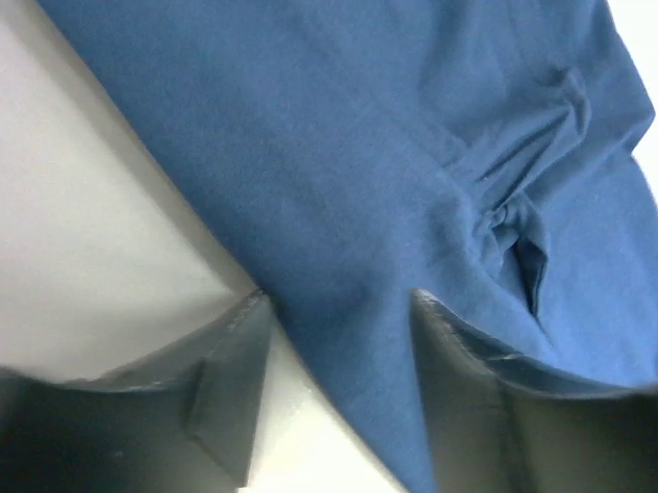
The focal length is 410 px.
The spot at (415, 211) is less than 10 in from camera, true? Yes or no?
Yes

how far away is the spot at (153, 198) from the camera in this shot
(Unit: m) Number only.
0.127

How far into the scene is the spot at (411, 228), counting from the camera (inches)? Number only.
6.4

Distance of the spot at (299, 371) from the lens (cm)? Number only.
15.6

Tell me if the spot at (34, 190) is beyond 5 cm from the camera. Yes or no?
Yes

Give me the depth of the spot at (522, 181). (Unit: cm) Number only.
18.5

